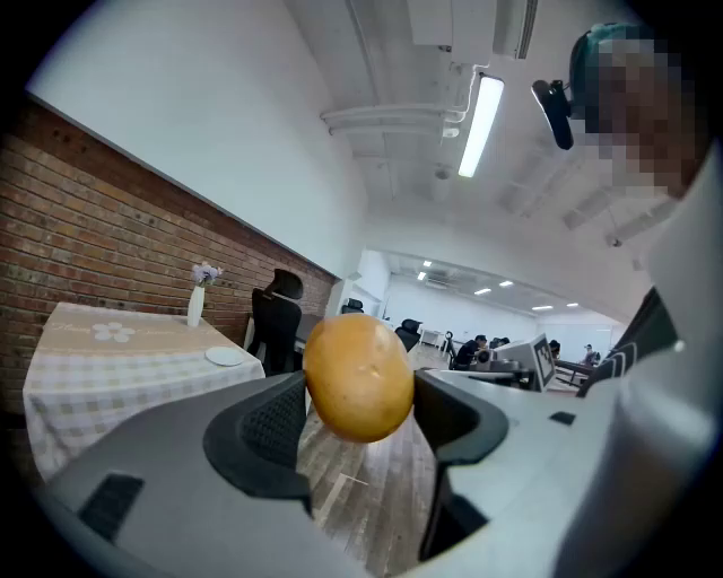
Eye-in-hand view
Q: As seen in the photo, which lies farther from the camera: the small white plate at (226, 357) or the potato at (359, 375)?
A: The small white plate.
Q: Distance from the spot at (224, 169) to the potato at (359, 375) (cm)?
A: That's roughly 128.6 cm.
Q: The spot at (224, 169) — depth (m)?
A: The depth is 0.726 m.
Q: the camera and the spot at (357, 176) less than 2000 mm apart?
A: No.
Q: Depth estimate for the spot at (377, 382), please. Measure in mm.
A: Roughly 74 mm.
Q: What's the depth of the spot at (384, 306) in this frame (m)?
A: 5.743 m or so.
